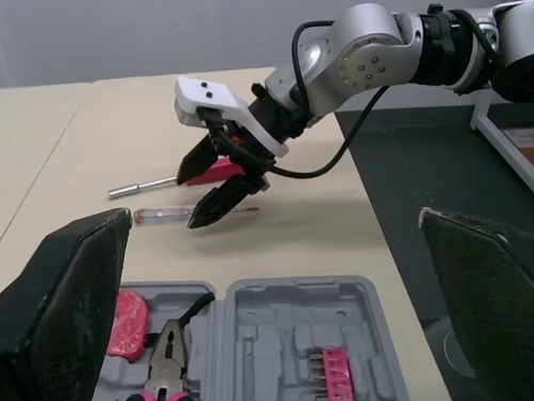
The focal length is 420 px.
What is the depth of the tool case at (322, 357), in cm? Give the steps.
True size ≈ 14.3 cm
Edge pixels: (189, 357), (396, 357)
Apparent size = 396 − 189 = 207 px
Depth = focal length × true size / apparent size = 420 × 14.3 / 207 = 29.0 cm
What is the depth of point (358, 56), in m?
0.32
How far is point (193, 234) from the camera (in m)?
0.41
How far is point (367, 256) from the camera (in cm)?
37.7
